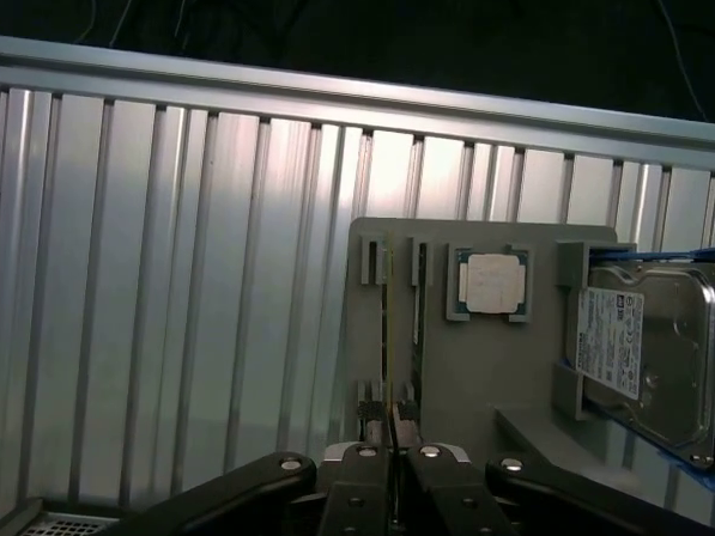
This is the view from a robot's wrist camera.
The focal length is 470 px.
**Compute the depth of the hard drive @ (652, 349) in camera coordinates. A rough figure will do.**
Approximately 26 cm.

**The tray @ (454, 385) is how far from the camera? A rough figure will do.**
I'd estimate 36 cm.

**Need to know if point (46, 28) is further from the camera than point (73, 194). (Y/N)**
Y.

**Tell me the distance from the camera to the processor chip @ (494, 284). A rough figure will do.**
That's 35 cm.

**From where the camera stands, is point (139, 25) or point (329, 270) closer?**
It looks like point (329, 270) is nearer.

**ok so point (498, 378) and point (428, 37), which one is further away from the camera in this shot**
Point (428, 37) sits farther back.

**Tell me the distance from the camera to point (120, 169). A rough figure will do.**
36 cm or so.

